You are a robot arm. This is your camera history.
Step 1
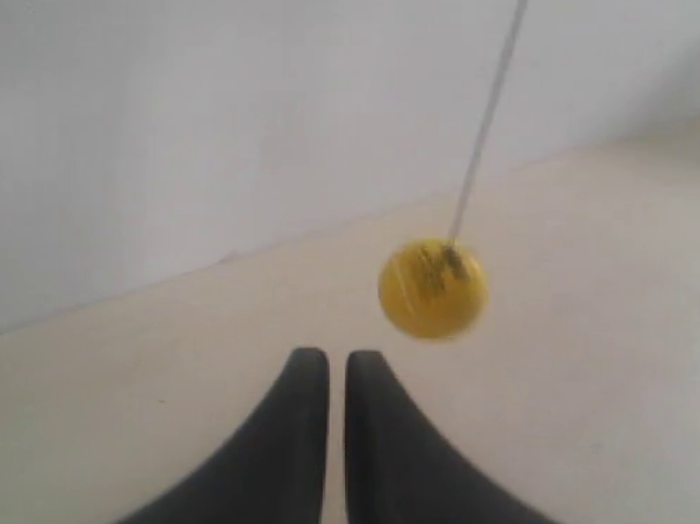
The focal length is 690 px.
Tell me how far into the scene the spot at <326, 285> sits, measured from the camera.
approx. 25.5 in

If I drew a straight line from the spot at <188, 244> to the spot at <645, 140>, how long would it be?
approx. 28.0 in

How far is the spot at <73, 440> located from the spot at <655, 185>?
approx. 28.7 in

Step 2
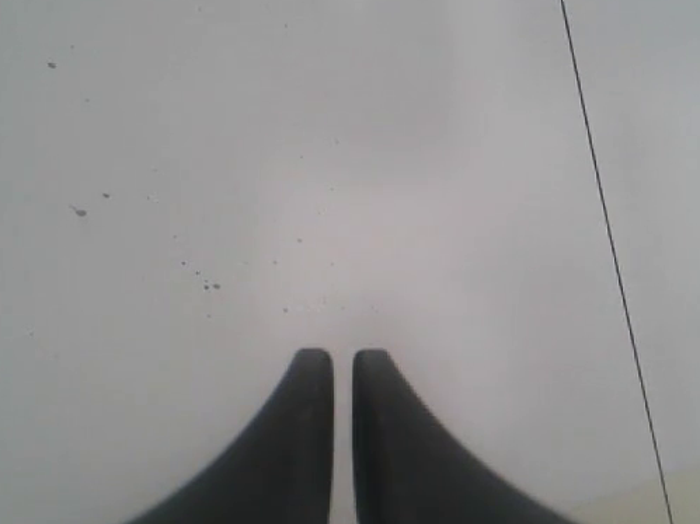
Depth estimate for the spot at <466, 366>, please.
approx. 28.0 in

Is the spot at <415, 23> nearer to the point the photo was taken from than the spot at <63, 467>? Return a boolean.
false

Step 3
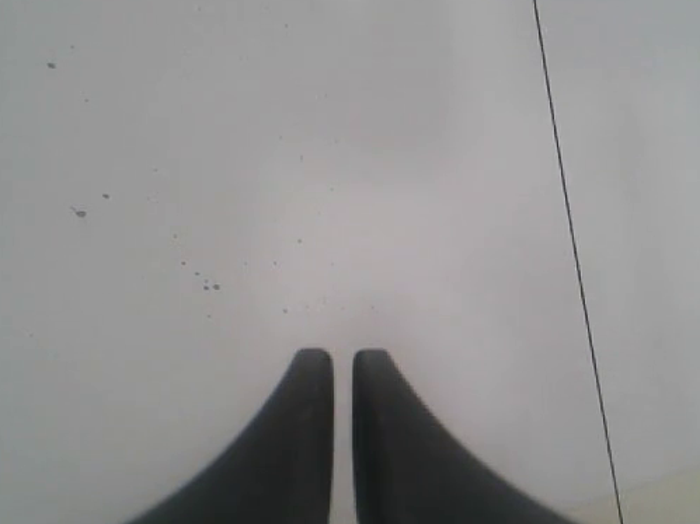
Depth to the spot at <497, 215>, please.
approx. 28.6 in

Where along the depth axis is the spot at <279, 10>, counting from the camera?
approx. 27.1 in

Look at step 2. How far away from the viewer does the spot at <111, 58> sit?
approx. 25.5 in

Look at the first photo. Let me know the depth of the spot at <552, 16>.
approx. 30.1 in

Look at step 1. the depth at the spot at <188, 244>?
approx. 24.6 in

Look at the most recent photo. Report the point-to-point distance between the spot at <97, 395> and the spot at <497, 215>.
approx. 16.9 in

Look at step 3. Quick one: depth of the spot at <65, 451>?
approx. 24.0 in

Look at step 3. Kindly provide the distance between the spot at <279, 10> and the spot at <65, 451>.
approx. 18.1 in

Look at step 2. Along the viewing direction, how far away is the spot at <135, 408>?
approx. 24.7 in

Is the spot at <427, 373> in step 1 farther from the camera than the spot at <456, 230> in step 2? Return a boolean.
false

